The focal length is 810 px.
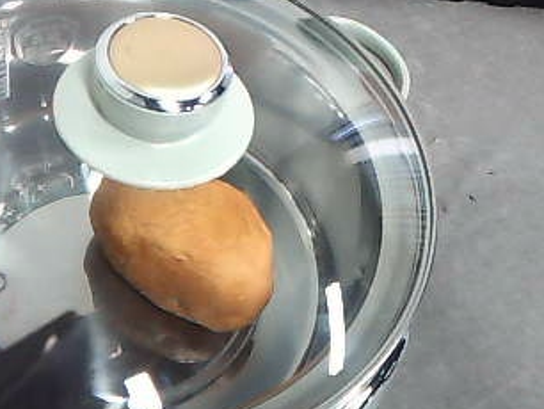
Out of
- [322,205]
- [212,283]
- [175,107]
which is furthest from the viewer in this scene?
[322,205]

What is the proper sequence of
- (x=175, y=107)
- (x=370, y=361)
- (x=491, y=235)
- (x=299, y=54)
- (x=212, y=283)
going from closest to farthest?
(x=175, y=107) < (x=370, y=361) < (x=212, y=283) < (x=299, y=54) < (x=491, y=235)

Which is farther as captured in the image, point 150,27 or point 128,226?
point 128,226

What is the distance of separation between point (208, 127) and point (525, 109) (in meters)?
0.38

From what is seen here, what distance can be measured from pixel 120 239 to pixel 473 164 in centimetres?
28.3

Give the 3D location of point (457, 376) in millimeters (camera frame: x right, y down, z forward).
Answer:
(105, 96, 457)

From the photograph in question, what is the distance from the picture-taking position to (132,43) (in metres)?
0.28

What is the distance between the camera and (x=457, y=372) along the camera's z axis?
0.46 m

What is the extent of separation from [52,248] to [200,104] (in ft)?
0.58

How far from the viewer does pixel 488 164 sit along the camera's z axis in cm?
55.4

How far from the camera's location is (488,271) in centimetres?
50.2

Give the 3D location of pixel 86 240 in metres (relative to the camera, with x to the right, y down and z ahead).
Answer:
(-0.094, 0.018, 0.425)

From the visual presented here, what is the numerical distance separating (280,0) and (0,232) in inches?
6.96

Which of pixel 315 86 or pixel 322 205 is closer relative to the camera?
pixel 315 86

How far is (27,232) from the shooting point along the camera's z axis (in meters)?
0.42

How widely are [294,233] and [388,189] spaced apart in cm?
9.1

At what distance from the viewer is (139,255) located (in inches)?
14.07

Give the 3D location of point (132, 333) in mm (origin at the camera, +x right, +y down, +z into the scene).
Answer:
(-66, 61, 402)

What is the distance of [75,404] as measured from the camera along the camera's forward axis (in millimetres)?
124

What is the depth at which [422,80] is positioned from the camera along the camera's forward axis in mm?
588

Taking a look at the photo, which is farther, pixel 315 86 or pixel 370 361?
pixel 315 86

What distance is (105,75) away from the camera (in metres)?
0.27

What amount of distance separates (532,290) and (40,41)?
0.32 metres
